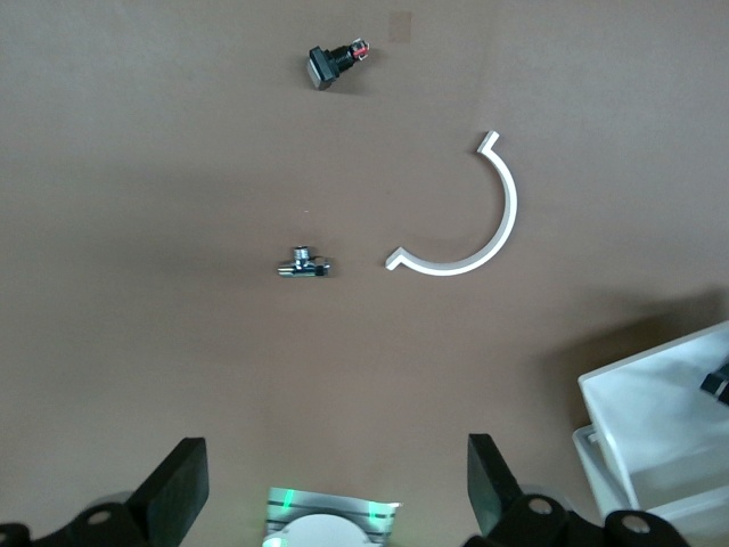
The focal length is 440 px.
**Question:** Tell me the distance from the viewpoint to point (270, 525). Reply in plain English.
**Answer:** From the viewpoint of this photo, point (270, 525) is 69.0 cm away.

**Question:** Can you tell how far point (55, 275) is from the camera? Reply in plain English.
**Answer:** The camera is separated from point (55, 275) by 56.2 cm.

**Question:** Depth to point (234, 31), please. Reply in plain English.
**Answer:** The distance between the lens and point (234, 31) is 46.5 cm.

